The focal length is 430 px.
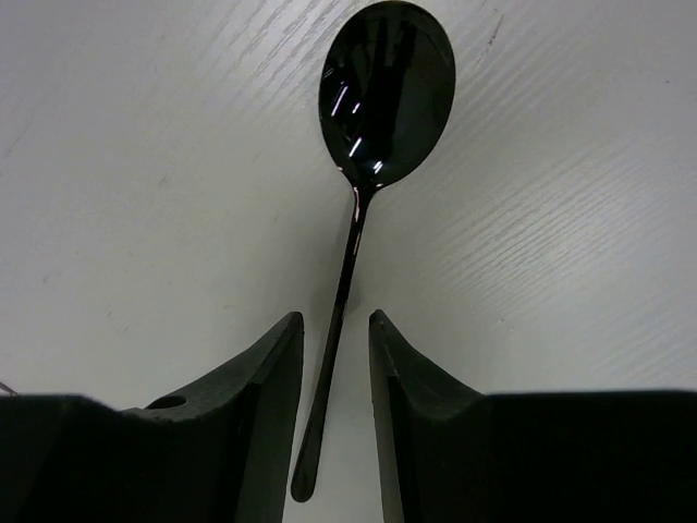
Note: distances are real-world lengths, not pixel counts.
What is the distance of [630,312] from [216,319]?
15.9cm

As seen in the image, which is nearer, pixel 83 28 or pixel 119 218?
pixel 83 28

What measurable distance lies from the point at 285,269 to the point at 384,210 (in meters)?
0.04

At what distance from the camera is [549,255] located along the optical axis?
153mm

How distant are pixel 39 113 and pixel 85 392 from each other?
0.12m

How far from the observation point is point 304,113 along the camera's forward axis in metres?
0.14

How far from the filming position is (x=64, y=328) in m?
0.18

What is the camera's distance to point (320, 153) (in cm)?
14.3

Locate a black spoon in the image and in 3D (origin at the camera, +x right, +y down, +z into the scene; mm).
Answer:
[383,93], at (10, -49, 124)

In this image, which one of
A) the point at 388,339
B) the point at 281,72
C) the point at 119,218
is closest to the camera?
the point at 388,339

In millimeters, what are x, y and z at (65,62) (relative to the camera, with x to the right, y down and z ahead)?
(-91, -65, 136)

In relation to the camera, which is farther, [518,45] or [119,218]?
[119,218]

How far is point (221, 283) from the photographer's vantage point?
0.538ft

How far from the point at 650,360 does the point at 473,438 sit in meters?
0.17

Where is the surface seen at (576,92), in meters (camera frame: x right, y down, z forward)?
(0.070, -0.053, 0.132)

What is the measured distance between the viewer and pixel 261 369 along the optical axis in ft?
0.30

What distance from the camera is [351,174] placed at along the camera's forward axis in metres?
0.13

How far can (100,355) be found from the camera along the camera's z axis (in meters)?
0.18
